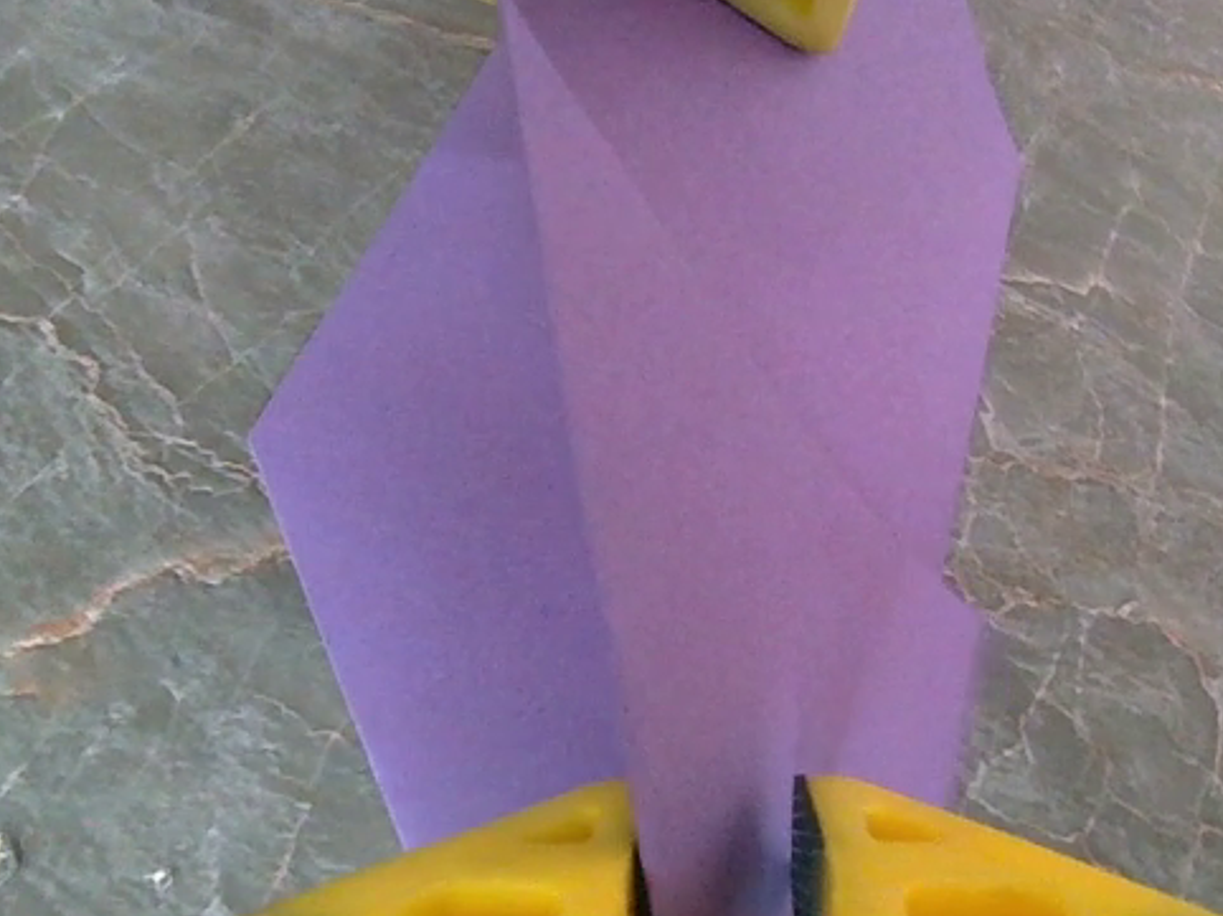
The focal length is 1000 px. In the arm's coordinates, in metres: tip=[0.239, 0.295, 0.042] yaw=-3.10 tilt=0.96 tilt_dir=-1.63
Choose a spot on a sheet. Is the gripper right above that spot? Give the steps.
Sheet: pixel (747, 386)
Going straight down, the gripper lands at: (734, 826)
Error right in the image ~ 0.000 m
Error up in the image ~ 0.044 m
Image right, in the arm's axes = (cos(yaw), sin(yaw)) = (cos(-3.10), sin(-3.10)) = (-0.999, -0.042)
Image up, in the arm's axes = (-sin(yaw), cos(yaw)) = (0.042, -0.999)
Move = error right * image right + error up * image up = 0.000 * (-0.999, -0.042) + 0.044 * (0.042, -0.999) = (0.002, -0.044) m
New position = tip + move = (0.239, 0.295) + (0.002, -0.044) = (0.241, 0.251) m
Distance to move = sqrt(0.002**2 + (-0.044)**2) = 0.044 m
Lined up (within 0.02 m)? 0.044 >= 0.02, so no
